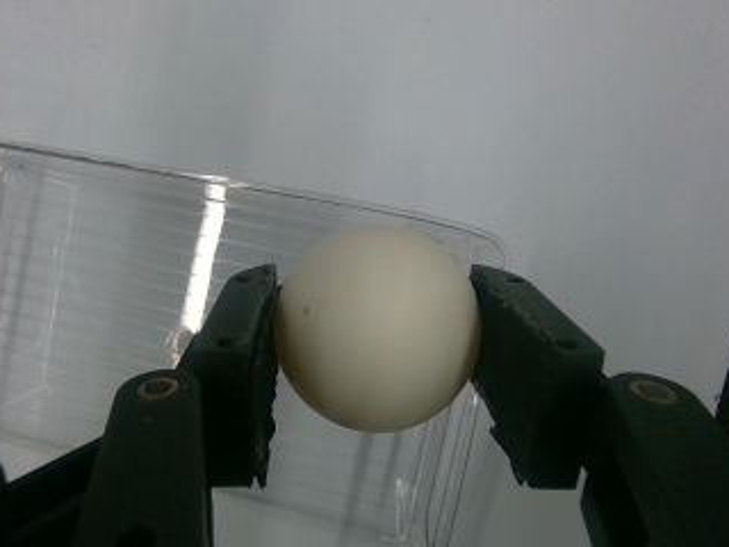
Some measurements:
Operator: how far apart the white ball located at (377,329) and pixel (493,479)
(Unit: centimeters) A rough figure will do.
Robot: Around 21 centimetres
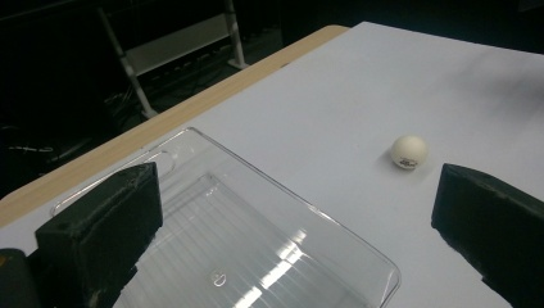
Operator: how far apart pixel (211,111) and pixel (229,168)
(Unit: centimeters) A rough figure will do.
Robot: Around 15 centimetres
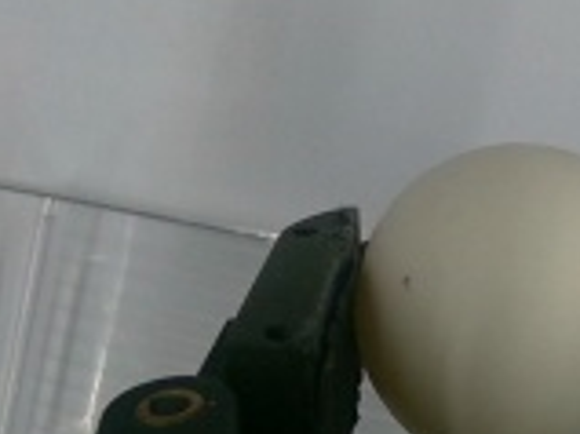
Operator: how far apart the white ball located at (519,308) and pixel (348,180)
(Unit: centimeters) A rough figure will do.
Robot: Around 24 centimetres
